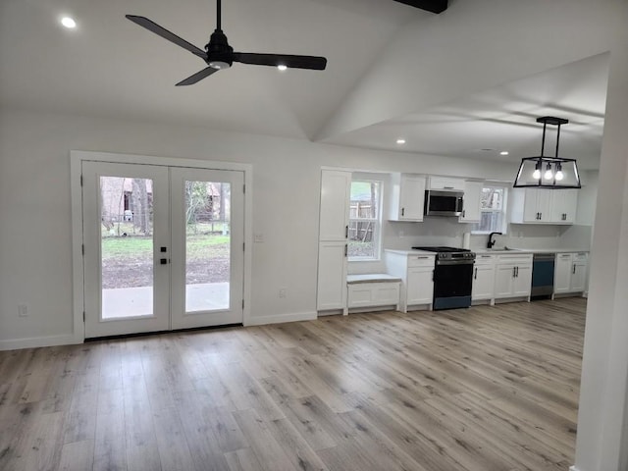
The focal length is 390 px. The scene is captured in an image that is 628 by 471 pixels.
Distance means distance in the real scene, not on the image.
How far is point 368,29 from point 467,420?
3.38 meters

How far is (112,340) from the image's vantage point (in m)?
4.46

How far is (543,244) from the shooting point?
312 inches

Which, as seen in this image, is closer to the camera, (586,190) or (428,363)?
(428,363)

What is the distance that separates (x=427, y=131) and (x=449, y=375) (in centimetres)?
260

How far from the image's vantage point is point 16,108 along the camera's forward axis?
3.94 m

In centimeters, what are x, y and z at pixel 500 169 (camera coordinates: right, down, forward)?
(336, -119, 701)

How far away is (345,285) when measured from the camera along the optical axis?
226 inches

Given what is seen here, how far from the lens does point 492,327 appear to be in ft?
17.8

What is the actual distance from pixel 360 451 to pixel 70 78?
403 centimetres

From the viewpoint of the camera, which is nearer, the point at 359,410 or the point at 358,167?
the point at 359,410

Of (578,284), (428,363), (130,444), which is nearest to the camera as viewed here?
(130,444)

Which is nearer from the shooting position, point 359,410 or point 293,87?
point 359,410

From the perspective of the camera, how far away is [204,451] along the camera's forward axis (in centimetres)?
246

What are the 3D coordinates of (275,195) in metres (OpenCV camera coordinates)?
(-0.51, -0.53, 5.18)

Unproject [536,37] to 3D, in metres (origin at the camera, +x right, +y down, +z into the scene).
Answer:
(1.37, -1.22, 2.41)

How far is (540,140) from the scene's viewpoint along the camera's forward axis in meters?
4.76

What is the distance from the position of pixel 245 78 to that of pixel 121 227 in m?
2.16

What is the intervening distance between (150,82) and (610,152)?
3798mm

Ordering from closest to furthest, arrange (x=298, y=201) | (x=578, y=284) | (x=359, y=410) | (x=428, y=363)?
1. (x=359, y=410)
2. (x=428, y=363)
3. (x=298, y=201)
4. (x=578, y=284)

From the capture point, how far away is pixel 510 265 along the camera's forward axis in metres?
6.80

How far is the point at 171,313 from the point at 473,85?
158 inches

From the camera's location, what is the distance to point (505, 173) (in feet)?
23.2
